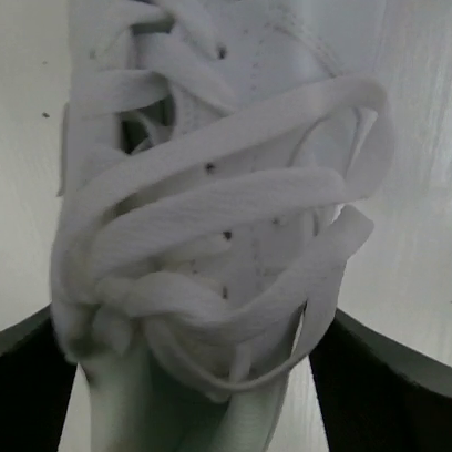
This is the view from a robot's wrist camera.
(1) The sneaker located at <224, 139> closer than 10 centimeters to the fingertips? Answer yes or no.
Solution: yes
